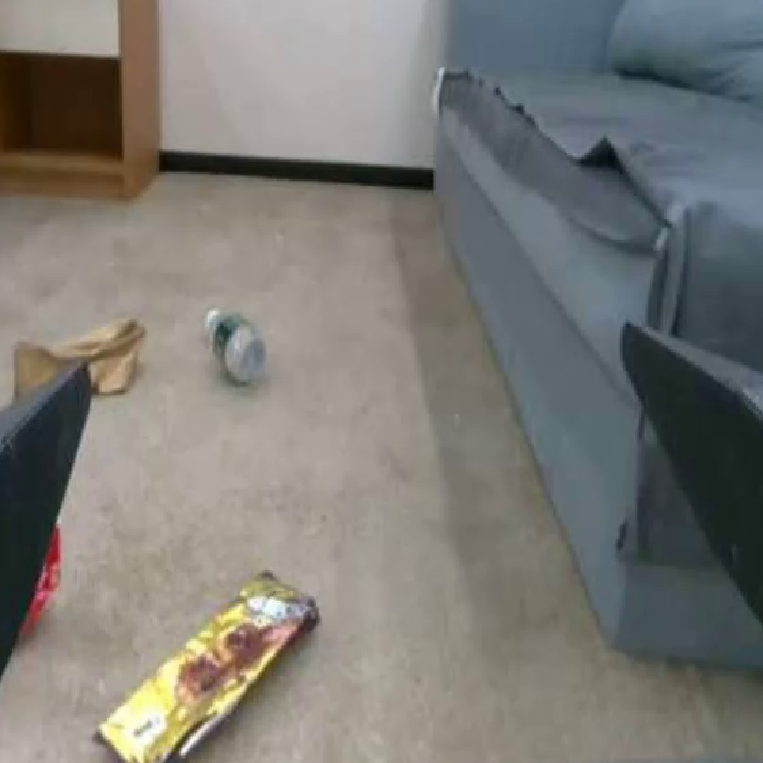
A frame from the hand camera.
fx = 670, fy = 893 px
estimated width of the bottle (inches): 3
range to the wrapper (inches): 20
